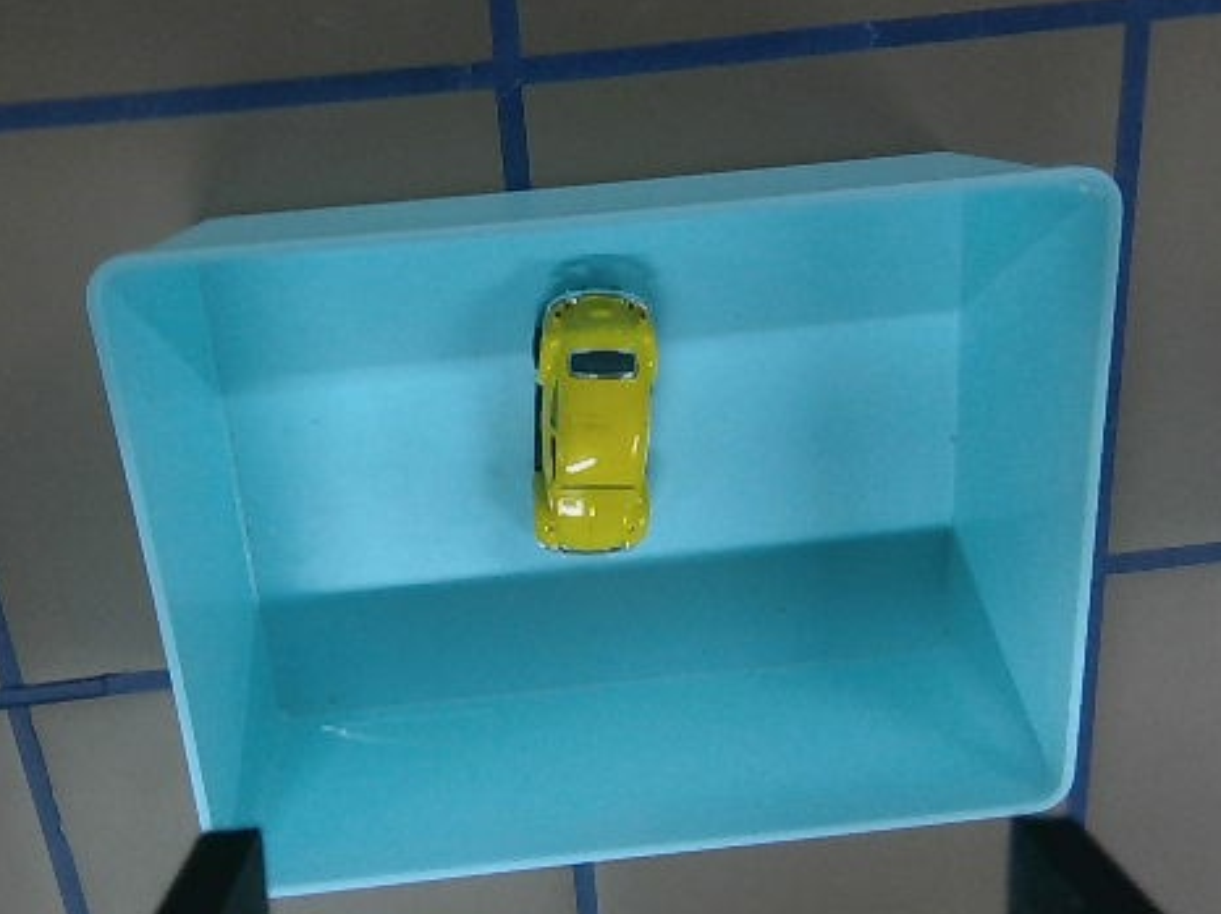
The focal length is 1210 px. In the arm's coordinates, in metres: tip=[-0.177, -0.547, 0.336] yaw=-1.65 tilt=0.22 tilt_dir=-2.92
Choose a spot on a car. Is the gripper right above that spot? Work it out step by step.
Car: pixel (596, 339)
Going straight down, the gripper lands at: (514, 304)
Gap right in the picture ≈ 0.029 m
Gap up in the picture ≈ -0.009 m
Picture right, in the arm's axes = (cos(yaw), sin(yaw)) = (cos(-1.65), sin(-1.65)) = (-0.079, -0.997)
Picture up, in the arm's axes = (-sin(yaw), cos(yaw)) = (0.997, -0.079)
Move = gap right × picture right + gap up × picture up = 0.029 × (-0.079, -0.997) + (-0.009) × (0.997, -0.079) = (-0.011, -0.028) m
New position = tip + move = (-0.177, -0.547) + (-0.011, -0.028) = (-0.188, -0.575) m
Length of the move = √((-0.011)² + (-0.028)²) = 0.030 m
Lined up (within 0.02 m)? 0.030 ≥ 0.02, so no
